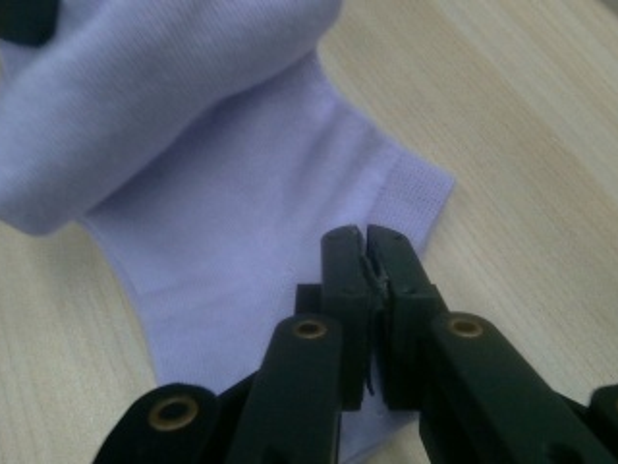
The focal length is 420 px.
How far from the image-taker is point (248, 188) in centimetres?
13.1

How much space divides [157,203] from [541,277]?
116 millimetres

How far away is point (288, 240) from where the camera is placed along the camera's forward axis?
0.377ft

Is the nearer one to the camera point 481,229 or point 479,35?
point 481,229

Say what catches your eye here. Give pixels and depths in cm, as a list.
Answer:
- sock (242, 252): 12.2 cm

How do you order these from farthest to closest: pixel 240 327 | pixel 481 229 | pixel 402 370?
pixel 481 229 → pixel 240 327 → pixel 402 370

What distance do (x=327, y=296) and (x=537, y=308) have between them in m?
0.075

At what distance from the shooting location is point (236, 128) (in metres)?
0.138

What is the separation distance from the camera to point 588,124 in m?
0.133

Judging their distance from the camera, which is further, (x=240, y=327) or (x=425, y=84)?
(x=425, y=84)

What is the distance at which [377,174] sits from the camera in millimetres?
131

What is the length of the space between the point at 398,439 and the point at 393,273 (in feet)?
0.132

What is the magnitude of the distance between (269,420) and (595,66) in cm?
15.9

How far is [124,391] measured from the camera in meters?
0.115

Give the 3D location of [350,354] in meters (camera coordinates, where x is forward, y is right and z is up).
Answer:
(0.072, 0.007, -0.021)

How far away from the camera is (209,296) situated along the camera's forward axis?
4.63 inches

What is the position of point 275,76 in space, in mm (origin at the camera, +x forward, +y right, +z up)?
(144, -11, 53)

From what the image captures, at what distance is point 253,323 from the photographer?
0.320ft
